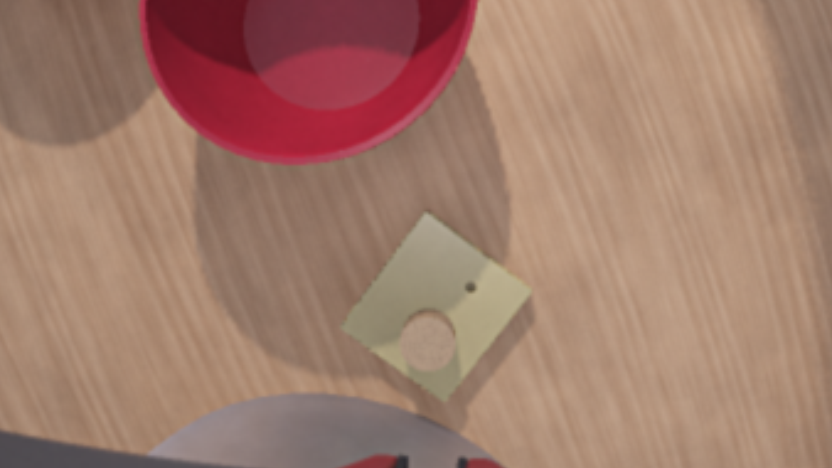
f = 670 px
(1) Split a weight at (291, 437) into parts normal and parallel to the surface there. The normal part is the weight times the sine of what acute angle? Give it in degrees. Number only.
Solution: 3
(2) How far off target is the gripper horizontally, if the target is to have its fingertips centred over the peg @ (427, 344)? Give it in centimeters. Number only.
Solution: 1.2
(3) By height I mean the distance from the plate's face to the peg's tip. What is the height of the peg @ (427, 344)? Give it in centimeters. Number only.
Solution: 1.5
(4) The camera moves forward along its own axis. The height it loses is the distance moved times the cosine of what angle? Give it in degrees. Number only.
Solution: 7
